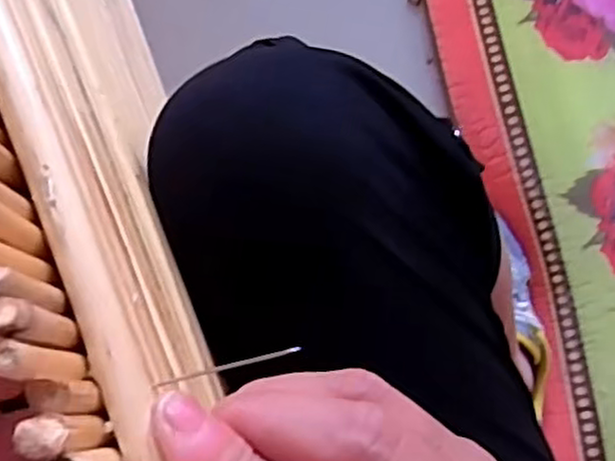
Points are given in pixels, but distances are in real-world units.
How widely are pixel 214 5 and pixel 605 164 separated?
0.409 metres

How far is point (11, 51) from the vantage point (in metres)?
0.176

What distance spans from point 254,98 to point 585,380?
449mm

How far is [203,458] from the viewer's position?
0.155 metres

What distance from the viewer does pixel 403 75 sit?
28.14 inches

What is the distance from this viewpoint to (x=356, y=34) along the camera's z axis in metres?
0.727

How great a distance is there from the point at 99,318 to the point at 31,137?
0.043 m

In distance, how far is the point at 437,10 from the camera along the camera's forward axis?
2.294 feet

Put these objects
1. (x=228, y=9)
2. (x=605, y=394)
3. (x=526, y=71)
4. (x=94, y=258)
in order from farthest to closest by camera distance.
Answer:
(x=228, y=9)
(x=526, y=71)
(x=605, y=394)
(x=94, y=258)

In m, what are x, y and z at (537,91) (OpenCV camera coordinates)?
(0.217, -0.132, 0.662)

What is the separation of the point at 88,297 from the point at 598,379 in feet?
1.781

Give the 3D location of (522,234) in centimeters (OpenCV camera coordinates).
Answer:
(20.1, 0.4, 65.7)

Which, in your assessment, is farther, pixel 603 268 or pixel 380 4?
pixel 380 4

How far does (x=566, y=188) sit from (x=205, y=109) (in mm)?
437

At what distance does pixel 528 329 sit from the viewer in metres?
0.590

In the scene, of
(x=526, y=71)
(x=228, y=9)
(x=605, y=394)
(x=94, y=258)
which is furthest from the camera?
(x=228, y=9)

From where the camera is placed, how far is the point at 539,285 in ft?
2.120

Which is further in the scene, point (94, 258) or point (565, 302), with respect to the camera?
point (565, 302)

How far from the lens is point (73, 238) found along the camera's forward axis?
0.550 ft

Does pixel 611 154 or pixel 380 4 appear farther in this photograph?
pixel 380 4

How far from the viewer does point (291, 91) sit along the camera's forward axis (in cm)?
29.2

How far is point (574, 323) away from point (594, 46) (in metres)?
0.271

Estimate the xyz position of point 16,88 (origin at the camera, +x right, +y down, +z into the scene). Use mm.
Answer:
(-63, -32, 173)
